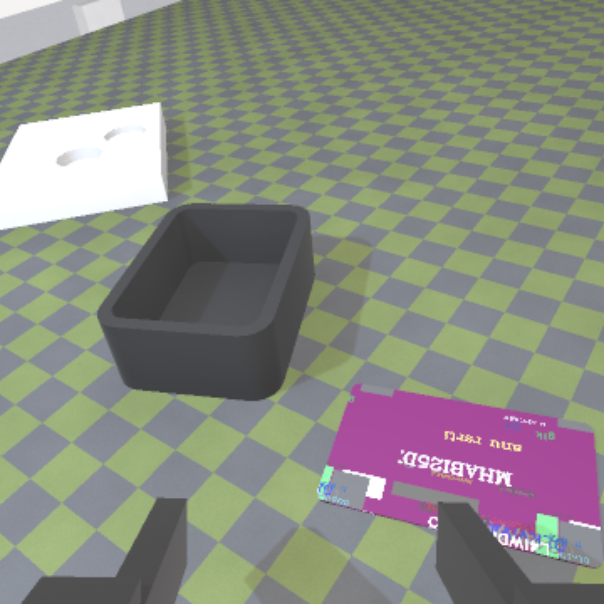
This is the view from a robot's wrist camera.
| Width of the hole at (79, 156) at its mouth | 3.1cm |
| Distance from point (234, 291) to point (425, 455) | 12.5cm |
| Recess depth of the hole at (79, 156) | 0.8cm |
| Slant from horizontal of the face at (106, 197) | 90° |
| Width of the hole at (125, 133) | 3.0cm |
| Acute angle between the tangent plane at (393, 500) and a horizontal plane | 0° |
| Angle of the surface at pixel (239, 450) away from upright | 90° |
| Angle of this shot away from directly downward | 52° |
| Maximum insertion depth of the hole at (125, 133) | 0.5cm |
